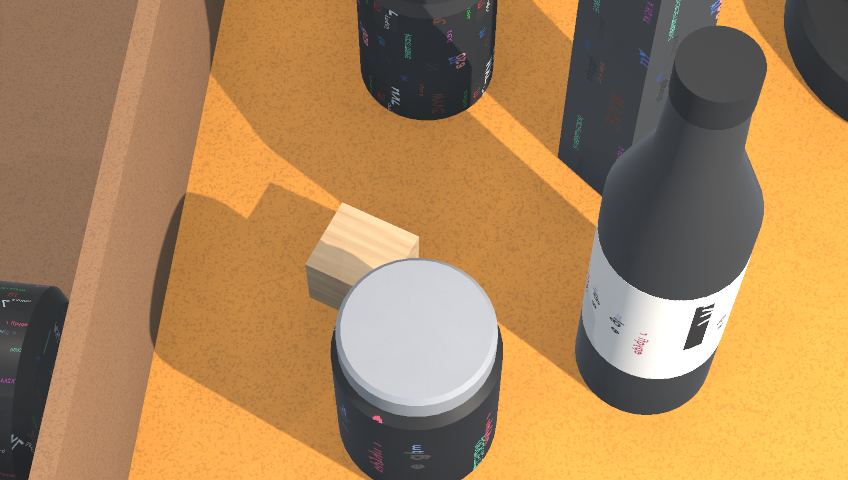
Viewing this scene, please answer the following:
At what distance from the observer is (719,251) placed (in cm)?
63.5

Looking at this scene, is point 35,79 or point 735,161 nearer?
point 735,161

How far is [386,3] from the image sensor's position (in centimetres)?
75.2

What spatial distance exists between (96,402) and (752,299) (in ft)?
0.978

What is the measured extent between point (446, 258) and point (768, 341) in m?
0.149

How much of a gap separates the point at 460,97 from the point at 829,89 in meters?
0.173

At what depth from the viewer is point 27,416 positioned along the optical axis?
681mm

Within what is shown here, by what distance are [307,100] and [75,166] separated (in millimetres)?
113

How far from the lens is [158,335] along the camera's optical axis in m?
0.779

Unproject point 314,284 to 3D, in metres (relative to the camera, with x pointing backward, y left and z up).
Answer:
(-0.773, 0.048, -0.020)

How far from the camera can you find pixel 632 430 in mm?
758

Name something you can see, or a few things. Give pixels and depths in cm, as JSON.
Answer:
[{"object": "bottle", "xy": [675, 232], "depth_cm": 62.7}, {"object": "block", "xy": [354, 253], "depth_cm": 76.1}]

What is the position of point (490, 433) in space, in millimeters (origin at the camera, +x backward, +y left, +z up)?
(-731, -28, -81)

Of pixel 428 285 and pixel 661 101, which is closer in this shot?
pixel 428 285

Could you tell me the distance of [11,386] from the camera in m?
0.676

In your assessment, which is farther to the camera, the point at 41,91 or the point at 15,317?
the point at 41,91

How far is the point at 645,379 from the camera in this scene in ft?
2.388

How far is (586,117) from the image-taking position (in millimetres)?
771
